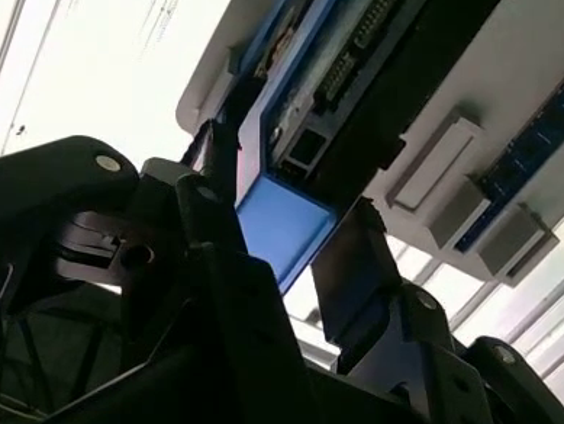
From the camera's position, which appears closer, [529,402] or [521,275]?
[529,402]

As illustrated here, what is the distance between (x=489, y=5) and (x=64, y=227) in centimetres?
9.4

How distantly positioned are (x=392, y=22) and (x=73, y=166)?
0.232 feet

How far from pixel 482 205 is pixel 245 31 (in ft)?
0.469

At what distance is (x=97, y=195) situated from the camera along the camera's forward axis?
9.7 centimetres

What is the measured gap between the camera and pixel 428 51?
124 mm

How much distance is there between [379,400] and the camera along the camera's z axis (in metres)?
0.091

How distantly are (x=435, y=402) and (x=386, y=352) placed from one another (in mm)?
24

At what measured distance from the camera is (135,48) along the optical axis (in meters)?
0.276

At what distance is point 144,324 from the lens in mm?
101

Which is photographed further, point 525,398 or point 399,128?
point 399,128

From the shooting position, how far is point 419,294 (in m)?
0.125

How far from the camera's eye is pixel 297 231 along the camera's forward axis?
0.137 meters

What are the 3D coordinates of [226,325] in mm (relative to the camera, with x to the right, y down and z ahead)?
(-8, 16, 78)

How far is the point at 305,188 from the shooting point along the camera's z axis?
136 mm

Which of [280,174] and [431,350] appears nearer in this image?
[431,350]

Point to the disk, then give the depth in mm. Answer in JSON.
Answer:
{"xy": [364, 41], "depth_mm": 125}

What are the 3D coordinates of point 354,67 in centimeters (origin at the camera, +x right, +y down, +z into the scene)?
(1.6, -3.1, 12.7)
